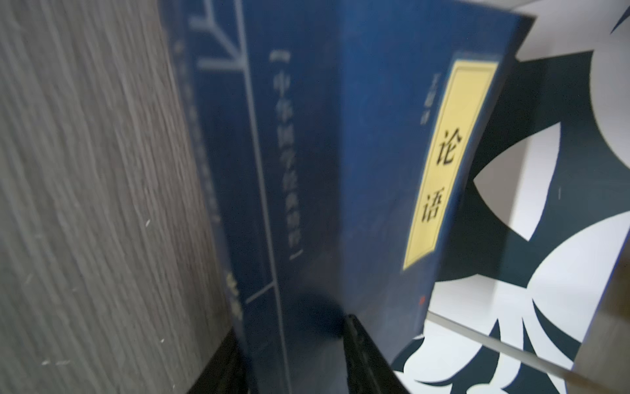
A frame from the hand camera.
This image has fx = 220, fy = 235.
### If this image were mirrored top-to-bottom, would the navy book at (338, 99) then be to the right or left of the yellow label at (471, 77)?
left

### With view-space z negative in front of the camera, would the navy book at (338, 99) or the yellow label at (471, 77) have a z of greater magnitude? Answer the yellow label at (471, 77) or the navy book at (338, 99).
the yellow label

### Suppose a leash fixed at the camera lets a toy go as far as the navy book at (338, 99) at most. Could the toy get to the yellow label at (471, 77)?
no

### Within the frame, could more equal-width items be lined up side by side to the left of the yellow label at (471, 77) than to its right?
yes

